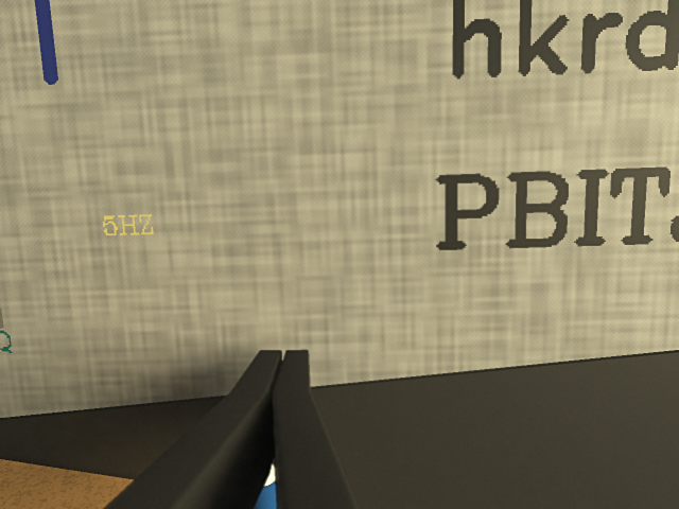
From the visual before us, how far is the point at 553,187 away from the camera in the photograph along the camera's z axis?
0.114 meters

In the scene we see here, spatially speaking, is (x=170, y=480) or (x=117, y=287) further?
(x=117, y=287)

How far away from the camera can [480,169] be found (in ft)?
0.374

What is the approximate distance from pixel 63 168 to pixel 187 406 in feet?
0.297

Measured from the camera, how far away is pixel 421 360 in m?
0.121

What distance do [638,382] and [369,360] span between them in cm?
9.0

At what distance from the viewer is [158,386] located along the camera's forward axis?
125mm

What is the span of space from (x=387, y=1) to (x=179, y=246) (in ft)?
0.336

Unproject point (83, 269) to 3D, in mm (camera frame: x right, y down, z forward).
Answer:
(-87, 5, 121)

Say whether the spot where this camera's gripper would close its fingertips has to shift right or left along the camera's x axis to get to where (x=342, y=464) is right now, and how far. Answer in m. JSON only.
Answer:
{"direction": "right", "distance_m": 0.018}

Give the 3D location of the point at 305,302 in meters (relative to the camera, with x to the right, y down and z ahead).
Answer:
(-0.012, 0.016, 0.120)

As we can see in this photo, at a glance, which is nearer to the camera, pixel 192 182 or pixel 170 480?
pixel 170 480

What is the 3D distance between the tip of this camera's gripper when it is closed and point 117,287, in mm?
66

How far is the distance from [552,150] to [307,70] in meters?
0.082

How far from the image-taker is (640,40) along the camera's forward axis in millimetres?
109

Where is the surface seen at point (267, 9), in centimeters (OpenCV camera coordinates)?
(-2.2, -7.6, 11.0)

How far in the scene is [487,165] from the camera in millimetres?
114

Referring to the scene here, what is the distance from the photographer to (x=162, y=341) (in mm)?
123

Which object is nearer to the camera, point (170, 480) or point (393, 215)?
point (170, 480)

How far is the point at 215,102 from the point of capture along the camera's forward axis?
11.3 centimetres

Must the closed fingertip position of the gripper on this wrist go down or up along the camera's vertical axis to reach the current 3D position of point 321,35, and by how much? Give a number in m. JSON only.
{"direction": "up", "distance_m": 0.110}

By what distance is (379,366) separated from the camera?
122 mm

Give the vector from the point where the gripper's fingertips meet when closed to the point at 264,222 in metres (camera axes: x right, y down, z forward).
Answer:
(-0.007, -0.052, 0.004)

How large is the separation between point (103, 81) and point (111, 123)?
13 mm
